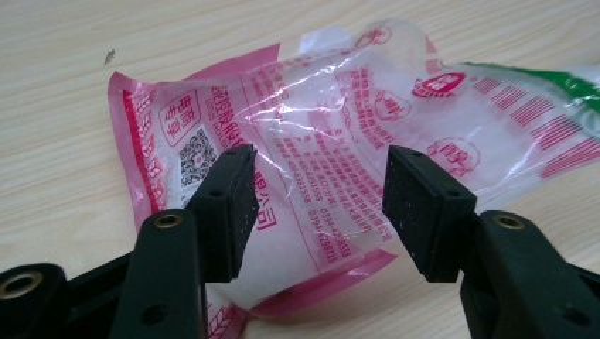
[request] Can you tell how much farther the camera is from pixel (266, 110) than from pixel (365, 243)? Give it in inches. No need to be exact.
[reply] 1 inch
[request] Determine whether pixel (334, 215) is positioned at a distance of less than 10 inches from the camera.
[A] Yes [B] No
[reply] A
[request] Find the distance between pixel (54, 184) and pixel (334, 215).
[A] 6 inches [B] 10 inches
[reply] A
[request] Depth to pixel (91, 238), please.
[A] 2 inches [B] 1 inch [C] 6 inches [D] 3 inches
[reply] C
[request] Tell which is farther away: pixel (54, 184) or pixel (433, 34).
[A] pixel (54, 184) [B] pixel (433, 34)
[reply] B
[request] depth of pixel (122, 122)
[A] 6 inches [B] 3 inches [C] 28 inches [D] 13 inches
[reply] A
[request] How far is pixel (91, 238) to pixel (433, 34)?
[A] 10 inches [B] 6 inches
[reply] A
